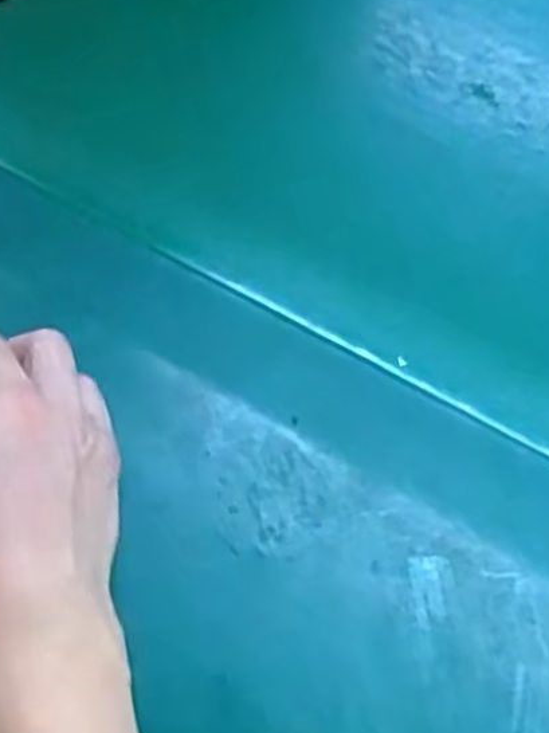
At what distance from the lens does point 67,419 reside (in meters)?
0.364

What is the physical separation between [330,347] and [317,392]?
2.9cm

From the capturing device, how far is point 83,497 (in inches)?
14.12

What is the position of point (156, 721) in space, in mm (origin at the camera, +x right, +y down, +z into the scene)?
(-53, 156, 412)

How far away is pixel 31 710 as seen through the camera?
0.323 m

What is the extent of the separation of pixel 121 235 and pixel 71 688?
0.365 metres

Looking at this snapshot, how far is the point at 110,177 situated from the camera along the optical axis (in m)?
0.604

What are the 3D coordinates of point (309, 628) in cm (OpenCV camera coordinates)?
(1.5, 11.9, 43.4)

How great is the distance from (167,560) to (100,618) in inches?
3.47

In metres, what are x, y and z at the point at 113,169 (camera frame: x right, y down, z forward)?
(-0.105, -0.126, 0.603)

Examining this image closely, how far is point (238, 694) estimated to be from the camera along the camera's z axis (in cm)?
42.1

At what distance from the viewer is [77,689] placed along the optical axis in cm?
33.5

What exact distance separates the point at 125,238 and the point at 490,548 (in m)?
0.321

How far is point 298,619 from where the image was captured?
43.5cm

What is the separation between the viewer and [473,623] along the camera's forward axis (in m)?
0.440

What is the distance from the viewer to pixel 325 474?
0.456 metres
